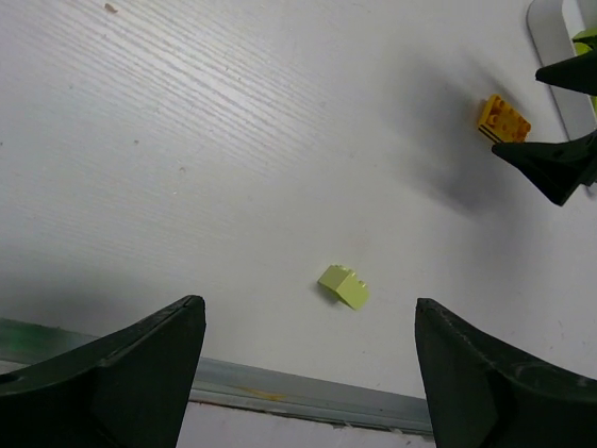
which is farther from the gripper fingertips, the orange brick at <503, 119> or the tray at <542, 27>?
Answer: the tray
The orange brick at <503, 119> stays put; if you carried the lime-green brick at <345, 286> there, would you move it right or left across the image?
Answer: right
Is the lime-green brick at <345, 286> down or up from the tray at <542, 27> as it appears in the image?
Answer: down
